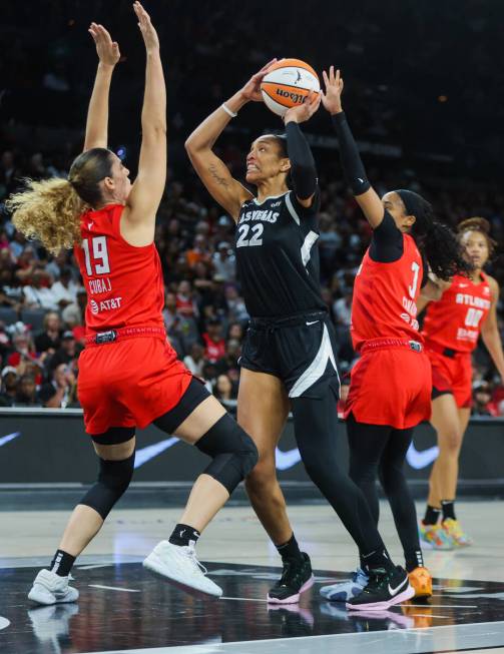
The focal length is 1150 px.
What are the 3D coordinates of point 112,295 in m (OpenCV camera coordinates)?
(-0.65, -0.14, 5.36)

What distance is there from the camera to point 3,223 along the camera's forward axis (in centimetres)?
1795

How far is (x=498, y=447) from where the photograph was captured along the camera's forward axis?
15.2 metres

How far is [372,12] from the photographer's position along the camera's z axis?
2484cm

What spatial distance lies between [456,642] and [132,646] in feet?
4.31

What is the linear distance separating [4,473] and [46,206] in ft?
22.9

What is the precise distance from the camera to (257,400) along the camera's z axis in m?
5.74

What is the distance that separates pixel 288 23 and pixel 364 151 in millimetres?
4638

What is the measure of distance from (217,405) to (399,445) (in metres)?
1.30

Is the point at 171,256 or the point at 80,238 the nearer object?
the point at 80,238

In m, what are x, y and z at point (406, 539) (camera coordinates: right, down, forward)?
(0.83, 1.14, 6.20)

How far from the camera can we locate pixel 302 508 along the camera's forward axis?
13.4 meters

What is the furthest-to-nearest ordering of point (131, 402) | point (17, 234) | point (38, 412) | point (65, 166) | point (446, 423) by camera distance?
point (65, 166) > point (17, 234) > point (38, 412) > point (446, 423) > point (131, 402)

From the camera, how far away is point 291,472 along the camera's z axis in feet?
44.9

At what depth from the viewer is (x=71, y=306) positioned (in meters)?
15.4

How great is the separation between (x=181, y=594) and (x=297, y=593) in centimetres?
65

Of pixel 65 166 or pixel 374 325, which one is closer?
pixel 374 325

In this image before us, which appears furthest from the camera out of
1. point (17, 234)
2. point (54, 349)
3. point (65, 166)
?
point (65, 166)

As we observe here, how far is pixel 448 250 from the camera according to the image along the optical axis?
262 inches

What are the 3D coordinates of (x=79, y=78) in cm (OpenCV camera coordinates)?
(-325, -469, 2172)

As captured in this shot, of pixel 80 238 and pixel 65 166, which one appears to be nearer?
pixel 80 238

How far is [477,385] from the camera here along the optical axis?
59.1 ft

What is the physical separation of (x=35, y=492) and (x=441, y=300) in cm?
521
